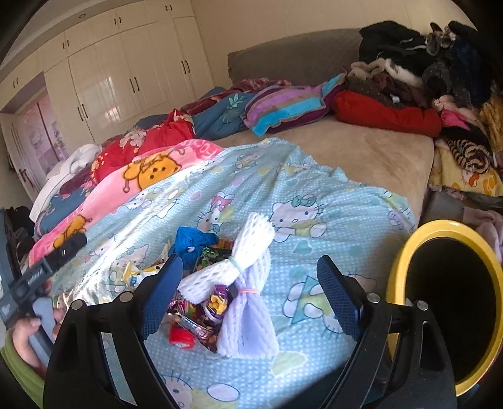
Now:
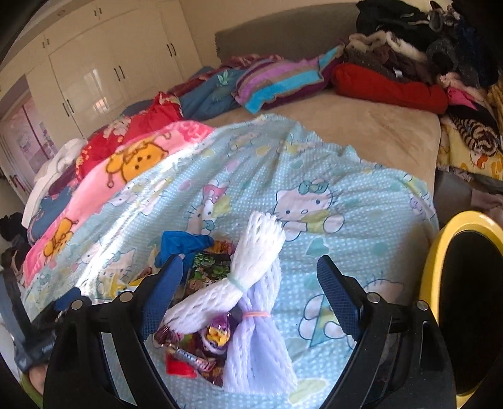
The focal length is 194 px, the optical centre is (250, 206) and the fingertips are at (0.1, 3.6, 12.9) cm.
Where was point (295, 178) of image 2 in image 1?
[290, 194]
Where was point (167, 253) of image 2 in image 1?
[180, 244]
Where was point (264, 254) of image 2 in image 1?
[257, 244]
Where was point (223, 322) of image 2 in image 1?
[222, 290]
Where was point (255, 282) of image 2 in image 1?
[249, 266]
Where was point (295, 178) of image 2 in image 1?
[289, 194]
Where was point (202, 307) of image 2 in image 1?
[207, 278]
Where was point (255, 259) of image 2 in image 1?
[250, 246]
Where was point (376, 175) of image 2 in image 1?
[358, 191]
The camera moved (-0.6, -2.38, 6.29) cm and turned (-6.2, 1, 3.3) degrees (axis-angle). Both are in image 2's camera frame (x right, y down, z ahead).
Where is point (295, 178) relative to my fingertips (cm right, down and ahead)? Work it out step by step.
In image 1: (290, 194)
Lens distortion: small
With the camera's turn undone = (290, 194) rotated by (6.2, -1, -3.3) degrees = (286, 171)
Disparity in x = 286 − 295 = -9 px, too small to triangulate
Estimated depth ≈ 31.7 cm
Right of the camera ≈ 7.7 cm
Down from the camera ≈ -4.7 cm
From the fingertips = (right, down, depth) − fingertips = (7.7, -4.7, 31.7) − (0.1, 3.6, 12.9) = (7.6, -8.3, 18.8) cm
If I closed now, would that point be between the fingertips? no
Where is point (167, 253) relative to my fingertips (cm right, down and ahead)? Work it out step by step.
In image 1: (180, 244)
Lens distortion: small
With the camera's turn undone = (180, 244) rotated by (6.2, -1, -3.3) degrees = (179, 227)
Disparity in y = 227 − 253 = -26 px
Pixels from centre = 227 − 206 = 21 px
Depth = (focal length × move down − pixels from centre × move ahead) / disparity = (194 × (-2.38) − 21 × 6.29) / (-26) = (-461.72 − 132.09) / (-26) = -593.81 / (-26) = 22.8 cm
Right of the camera ≈ -10.7 cm
Down from the camera ≈ 6.0 cm
From the fingertips = (right, down, depth) − fingertips = (-10.7, 6.0, 22.8) − (0.1, 3.6, 12.9) = (-10.8, 2.4, 9.9) cm
If I closed now, would that point be between the fingertips? no
